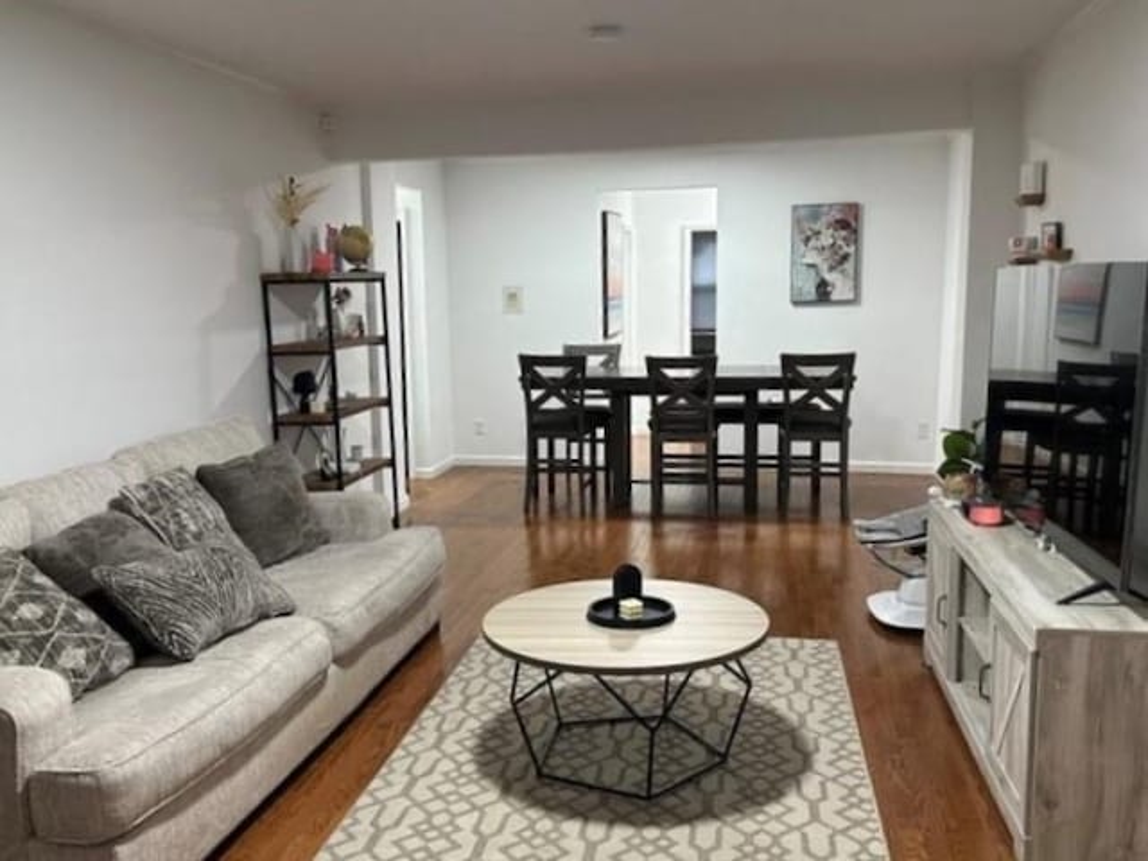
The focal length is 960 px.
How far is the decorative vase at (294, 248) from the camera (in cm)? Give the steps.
Edge pixels: (294, 225), (294, 272)
Actual size ≈ 25.5 cm
Apparent size = 272 − 225 = 47 px
Depth = focal length × actual size / apparent size = 960 × 25.5 / 47 = 520.9 cm
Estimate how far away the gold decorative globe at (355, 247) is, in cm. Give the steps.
Edge pixels: (355, 224), (356, 270)
Actual size ≈ 24.5 cm
Apparent size = √((356 − 355)² + (270 − 224)²) = 46 px
Depth = focal length × actual size / apparent size = 960 × 24.5 / 46 = 511.3 cm
